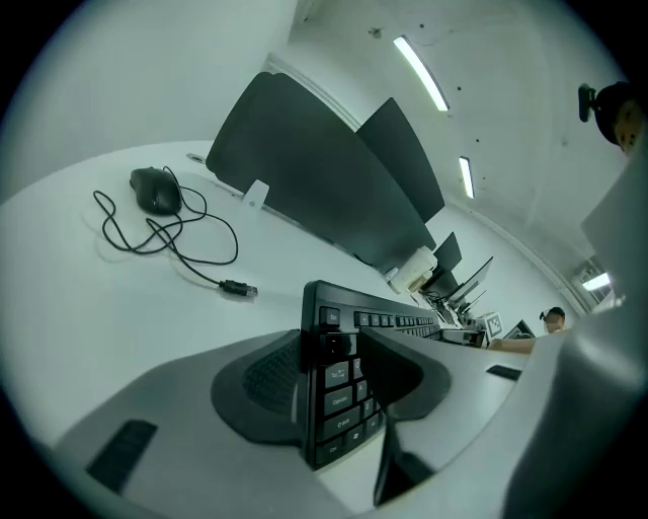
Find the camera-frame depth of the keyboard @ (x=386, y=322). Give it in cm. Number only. 12.5
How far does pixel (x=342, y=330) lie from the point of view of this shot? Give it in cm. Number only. 10.4
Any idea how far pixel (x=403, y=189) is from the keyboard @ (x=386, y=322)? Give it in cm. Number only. 58.5
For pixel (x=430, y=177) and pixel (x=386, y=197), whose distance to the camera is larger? pixel (x=430, y=177)
